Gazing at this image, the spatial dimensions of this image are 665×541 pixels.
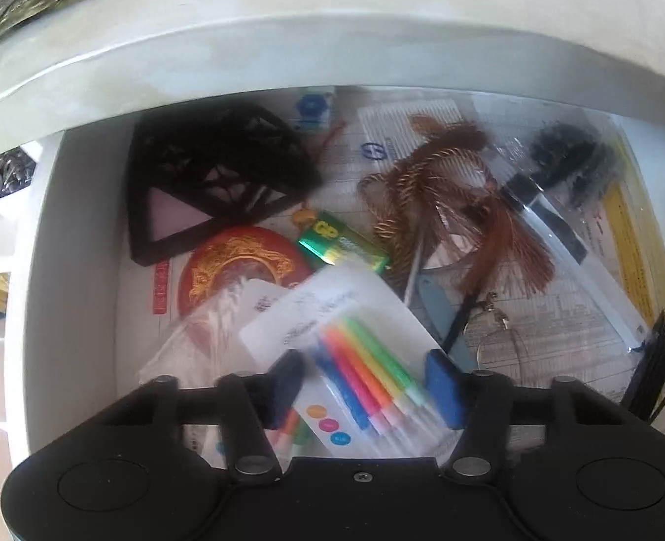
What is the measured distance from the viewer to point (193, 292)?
7.13 inches

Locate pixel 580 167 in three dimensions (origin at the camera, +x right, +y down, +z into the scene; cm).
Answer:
(17.2, -7.3, 20.9)

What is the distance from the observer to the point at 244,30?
0.086 m

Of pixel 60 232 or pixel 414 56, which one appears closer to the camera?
pixel 414 56

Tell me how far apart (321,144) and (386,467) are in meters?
0.195

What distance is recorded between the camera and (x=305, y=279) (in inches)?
7.04

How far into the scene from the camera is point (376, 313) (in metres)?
0.166

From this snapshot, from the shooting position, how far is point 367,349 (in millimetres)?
159

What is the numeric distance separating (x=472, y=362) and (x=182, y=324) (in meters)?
0.150

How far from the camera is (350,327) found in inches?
6.44

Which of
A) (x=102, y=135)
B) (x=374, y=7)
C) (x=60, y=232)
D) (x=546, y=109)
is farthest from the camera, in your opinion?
(x=546, y=109)

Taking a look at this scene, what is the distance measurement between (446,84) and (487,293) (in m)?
0.120

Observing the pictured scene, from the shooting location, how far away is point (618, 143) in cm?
21.4

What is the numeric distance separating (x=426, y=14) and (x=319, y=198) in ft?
0.433

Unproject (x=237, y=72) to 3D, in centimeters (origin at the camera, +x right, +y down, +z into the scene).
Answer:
(-3.0, -6.1, 9.9)

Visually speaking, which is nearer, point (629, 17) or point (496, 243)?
point (629, 17)

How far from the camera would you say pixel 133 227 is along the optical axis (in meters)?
0.200

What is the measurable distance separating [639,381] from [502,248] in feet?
0.441

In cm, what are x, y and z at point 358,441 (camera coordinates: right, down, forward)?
(1.0, 7.5, 15.0)

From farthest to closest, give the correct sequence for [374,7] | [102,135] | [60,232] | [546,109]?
[546,109] > [102,135] > [60,232] > [374,7]

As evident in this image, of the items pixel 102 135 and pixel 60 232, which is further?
pixel 102 135

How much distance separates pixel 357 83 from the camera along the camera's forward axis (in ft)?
0.350

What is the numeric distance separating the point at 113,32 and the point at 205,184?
123mm
